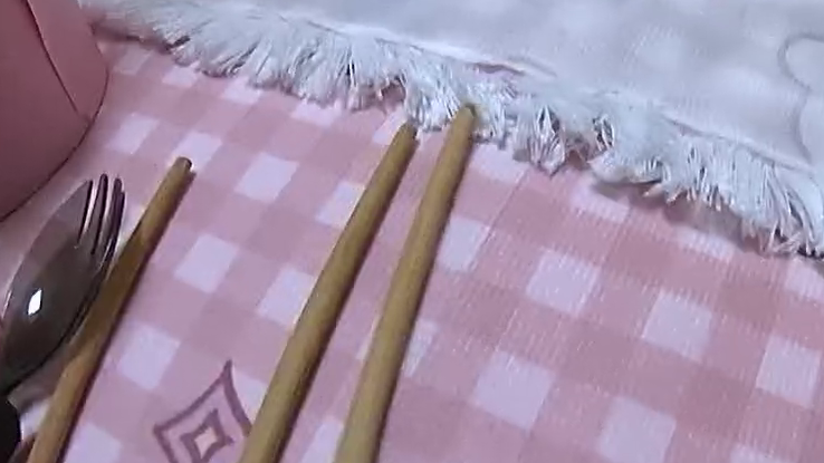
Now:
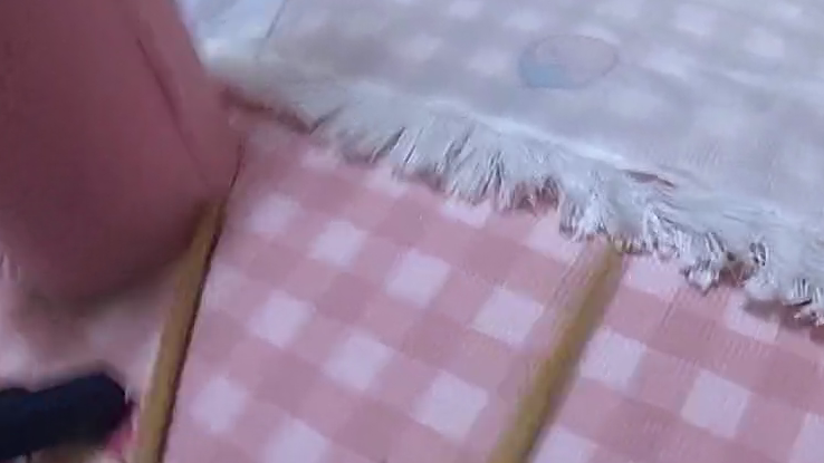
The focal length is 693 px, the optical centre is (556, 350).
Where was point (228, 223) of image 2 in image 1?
[90, 144]
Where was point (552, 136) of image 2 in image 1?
[402, 36]
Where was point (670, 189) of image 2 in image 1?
[517, 77]
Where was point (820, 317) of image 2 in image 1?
[671, 193]
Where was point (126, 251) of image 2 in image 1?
out of view
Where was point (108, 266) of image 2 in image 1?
out of view
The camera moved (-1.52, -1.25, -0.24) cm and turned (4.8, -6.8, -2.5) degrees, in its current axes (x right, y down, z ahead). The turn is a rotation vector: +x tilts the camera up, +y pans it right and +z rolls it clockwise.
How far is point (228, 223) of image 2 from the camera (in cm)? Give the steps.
In image 1: (90, 144)
Lens distortion: too large to triangulate
Depth ≈ 16.7 cm
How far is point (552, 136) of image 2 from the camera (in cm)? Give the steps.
In image 1: (402, 36)
Lens distortion: too large to triangulate
Depth ≈ 17.3 cm
